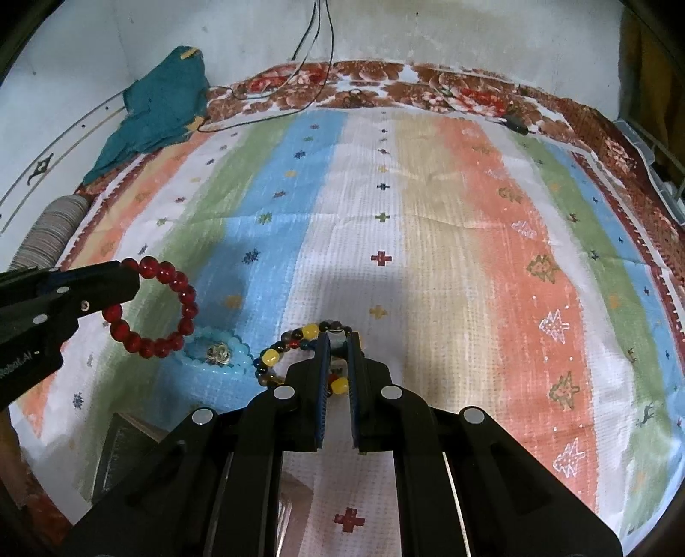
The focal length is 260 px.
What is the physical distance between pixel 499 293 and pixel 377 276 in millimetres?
126

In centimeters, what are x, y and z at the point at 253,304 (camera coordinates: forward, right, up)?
(24.7, -8.7, -2.3)

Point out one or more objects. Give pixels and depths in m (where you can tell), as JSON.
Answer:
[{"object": "red bead bracelet", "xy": [162, 306]}, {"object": "striped cloth", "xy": [428, 214], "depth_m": 0.296}, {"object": "mixed-colour bracelet", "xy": [296, 342]}]

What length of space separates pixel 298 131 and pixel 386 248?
0.368 meters

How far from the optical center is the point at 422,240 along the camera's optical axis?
0.889 ft

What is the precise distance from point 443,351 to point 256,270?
0.200m

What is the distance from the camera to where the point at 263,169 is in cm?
39.8

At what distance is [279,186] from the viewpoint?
0.360 meters

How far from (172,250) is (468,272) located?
0.361 m

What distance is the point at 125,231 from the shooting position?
341 mm

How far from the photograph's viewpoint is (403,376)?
7.61 inches

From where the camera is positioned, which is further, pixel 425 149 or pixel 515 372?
pixel 425 149

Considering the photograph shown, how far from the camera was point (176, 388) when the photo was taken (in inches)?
7.62

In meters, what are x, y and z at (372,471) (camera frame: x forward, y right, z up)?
(0.147, 0.021, -0.133)

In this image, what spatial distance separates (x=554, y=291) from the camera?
223 mm

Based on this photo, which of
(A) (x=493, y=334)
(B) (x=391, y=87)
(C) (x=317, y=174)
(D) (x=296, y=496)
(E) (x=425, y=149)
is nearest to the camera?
(D) (x=296, y=496)

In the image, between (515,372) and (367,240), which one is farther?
(367,240)

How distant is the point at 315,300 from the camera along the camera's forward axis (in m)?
0.242
